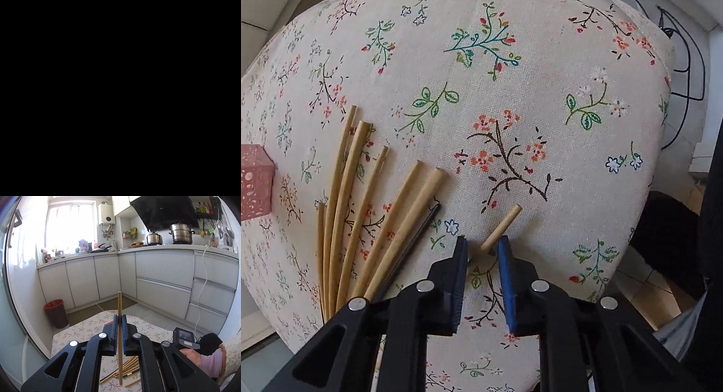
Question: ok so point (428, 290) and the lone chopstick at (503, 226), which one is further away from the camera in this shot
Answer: lone chopstick at (503, 226)

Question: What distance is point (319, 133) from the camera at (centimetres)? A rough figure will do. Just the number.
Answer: 15

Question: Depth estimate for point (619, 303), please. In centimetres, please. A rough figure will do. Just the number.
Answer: 6

